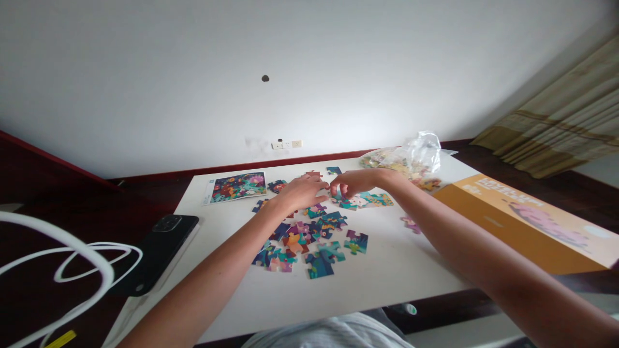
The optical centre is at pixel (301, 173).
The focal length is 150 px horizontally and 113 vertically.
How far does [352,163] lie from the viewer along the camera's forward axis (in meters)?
0.506

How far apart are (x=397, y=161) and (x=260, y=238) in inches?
18.32

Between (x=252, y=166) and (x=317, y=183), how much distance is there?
4.257ft

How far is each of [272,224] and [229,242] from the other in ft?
0.257

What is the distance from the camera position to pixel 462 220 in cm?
23.0

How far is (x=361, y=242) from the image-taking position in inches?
12.32

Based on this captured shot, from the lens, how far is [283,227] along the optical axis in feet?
1.118

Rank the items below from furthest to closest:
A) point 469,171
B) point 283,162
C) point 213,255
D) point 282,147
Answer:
point 283,162 → point 282,147 → point 469,171 → point 213,255

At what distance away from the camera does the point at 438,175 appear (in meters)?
0.449

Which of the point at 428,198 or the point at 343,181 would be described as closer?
the point at 428,198

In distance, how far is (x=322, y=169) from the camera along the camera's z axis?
1.638 ft

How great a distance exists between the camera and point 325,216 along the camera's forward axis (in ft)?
1.188

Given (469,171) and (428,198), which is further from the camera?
(469,171)

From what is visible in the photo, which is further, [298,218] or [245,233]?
[298,218]

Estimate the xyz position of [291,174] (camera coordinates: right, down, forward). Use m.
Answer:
(-0.032, 0.004, 0.489)

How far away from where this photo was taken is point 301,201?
0.308 m

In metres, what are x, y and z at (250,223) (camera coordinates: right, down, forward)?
(-0.091, 0.120, 0.270)

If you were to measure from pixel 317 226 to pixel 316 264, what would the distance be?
0.088m

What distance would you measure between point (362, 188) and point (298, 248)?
0.680 ft

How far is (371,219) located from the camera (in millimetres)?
354

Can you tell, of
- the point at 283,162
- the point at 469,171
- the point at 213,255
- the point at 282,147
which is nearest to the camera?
the point at 213,255

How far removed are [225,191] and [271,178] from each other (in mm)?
144

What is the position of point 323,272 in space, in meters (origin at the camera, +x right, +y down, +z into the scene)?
(0.041, 0.238, 0.272)
